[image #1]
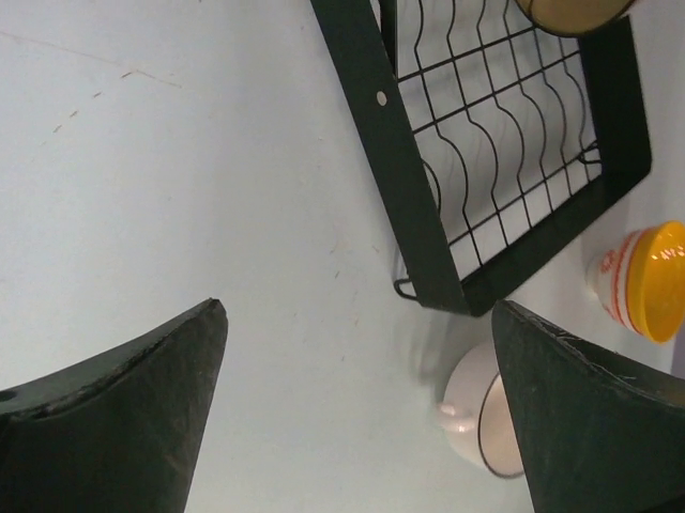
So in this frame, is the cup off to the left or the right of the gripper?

right

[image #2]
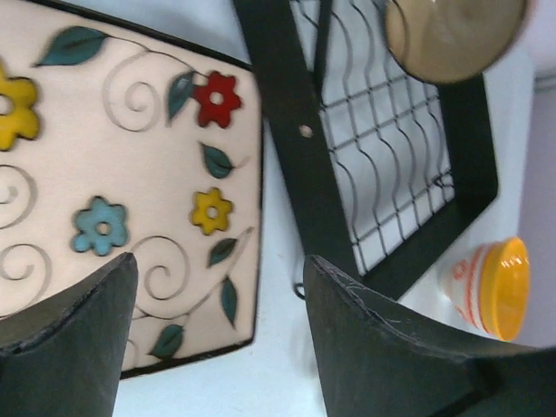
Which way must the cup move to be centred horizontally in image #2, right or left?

left

